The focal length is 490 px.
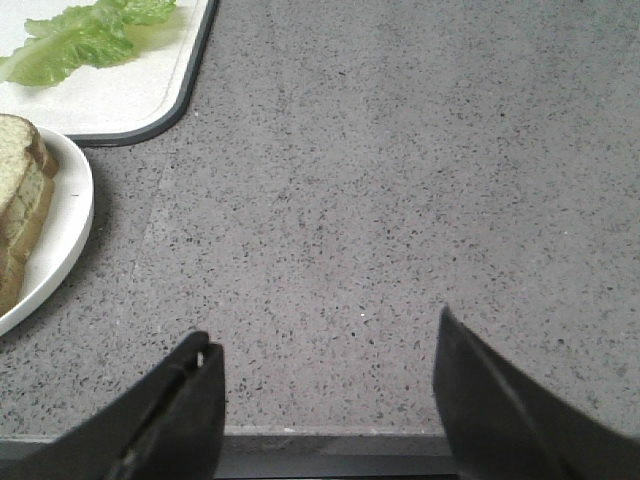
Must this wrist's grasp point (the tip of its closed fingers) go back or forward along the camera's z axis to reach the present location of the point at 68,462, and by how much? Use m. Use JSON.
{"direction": "back", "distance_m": 0.051}

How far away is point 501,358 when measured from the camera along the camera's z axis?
9.5 centimetres

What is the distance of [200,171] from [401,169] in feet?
0.444

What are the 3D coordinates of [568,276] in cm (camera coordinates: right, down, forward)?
(13.7, 2.6, 27.0)

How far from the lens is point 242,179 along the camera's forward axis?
0.329 m

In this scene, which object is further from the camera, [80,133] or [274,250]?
[80,133]

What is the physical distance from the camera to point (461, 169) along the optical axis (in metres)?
0.322

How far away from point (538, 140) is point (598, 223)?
7.3 centimetres

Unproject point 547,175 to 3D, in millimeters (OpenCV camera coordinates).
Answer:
(146, -34, 314)

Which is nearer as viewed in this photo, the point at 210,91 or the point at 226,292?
the point at 226,292

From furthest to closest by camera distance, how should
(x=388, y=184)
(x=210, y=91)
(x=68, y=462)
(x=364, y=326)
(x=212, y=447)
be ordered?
(x=210, y=91)
(x=388, y=184)
(x=364, y=326)
(x=212, y=447)
(x=68, y=462)

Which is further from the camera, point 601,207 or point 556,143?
point 556,143

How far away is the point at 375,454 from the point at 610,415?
0.357 ft

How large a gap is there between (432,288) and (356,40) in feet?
0.800

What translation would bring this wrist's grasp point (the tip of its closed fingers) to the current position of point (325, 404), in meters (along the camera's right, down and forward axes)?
(0.001, 0.052, 0.120)

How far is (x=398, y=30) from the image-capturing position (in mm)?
424

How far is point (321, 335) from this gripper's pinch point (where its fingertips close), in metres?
0.143

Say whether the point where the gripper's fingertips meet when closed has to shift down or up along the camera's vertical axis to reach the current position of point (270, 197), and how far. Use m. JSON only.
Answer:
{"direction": "up", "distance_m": 0.052}

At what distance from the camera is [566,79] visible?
370 mm

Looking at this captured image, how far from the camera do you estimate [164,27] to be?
43.4 centimetres

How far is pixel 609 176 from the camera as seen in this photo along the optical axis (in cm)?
31.1

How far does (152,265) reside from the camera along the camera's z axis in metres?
0.291

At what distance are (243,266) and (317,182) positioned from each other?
0.077m

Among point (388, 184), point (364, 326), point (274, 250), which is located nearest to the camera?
point (364, 326)

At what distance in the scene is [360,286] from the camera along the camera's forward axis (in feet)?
0.899

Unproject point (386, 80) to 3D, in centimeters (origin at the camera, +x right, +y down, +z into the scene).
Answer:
(5.4, -11.5, 38.4)
